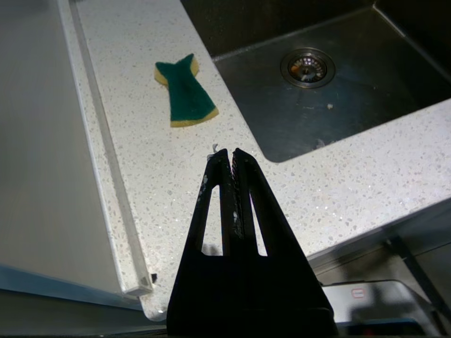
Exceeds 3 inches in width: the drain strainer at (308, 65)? yep
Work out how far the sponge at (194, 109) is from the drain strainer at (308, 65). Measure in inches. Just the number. 17.3
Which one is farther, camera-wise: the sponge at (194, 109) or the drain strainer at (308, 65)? drain strainer
